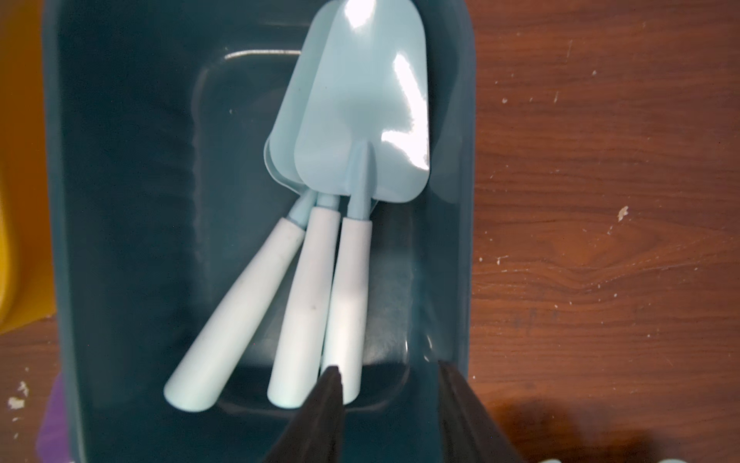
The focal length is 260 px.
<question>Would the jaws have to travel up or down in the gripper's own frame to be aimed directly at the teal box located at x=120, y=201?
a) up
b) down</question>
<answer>a) up</answer>
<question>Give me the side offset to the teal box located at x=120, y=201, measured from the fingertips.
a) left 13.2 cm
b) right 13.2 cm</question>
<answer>a) left 13.2 cm</answer>
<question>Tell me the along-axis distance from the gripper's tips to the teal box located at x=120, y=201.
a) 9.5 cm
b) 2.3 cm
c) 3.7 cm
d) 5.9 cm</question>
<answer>d) 5.9 cm</answer>
